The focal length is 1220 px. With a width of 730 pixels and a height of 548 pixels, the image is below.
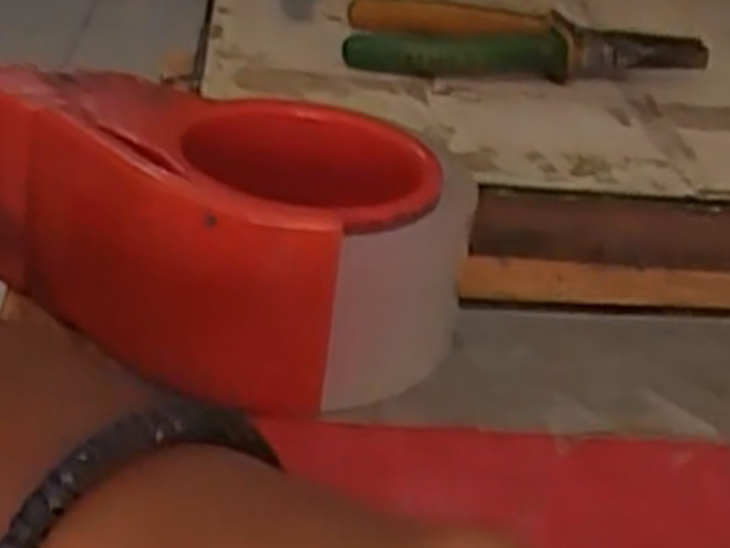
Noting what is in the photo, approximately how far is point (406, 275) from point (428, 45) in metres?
0.246

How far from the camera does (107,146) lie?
1.071 feet

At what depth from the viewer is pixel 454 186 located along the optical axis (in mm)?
348

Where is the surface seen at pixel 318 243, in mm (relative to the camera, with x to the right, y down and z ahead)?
(-12, -8, 309)

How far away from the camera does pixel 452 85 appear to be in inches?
21.90

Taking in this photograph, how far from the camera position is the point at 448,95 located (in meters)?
0.553

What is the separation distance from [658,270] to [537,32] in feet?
0.662

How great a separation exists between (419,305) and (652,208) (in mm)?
148

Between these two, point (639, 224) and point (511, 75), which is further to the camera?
point (511, 75)

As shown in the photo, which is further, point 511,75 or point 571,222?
point 511,75

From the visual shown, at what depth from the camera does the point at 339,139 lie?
362mm

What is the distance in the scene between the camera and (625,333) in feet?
1.270

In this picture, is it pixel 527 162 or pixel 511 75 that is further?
pixel 511 75

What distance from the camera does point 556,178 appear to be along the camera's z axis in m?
0.486

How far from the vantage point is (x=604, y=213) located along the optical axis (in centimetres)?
46.0

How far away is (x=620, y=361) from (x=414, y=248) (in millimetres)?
77

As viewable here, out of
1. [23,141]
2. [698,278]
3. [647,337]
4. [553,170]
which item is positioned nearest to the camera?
[23,141]

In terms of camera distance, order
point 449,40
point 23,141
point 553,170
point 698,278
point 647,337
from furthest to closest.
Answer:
point 449,40, point 553,170, point 698,278, point 647,337, point 23,141

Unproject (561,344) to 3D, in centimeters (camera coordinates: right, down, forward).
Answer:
(6.1, 2.2, 37.7)

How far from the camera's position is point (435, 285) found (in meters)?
0.363

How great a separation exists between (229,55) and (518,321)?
24.4cm

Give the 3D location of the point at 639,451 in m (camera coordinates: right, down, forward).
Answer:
(0.075, 0.048, 0.334)
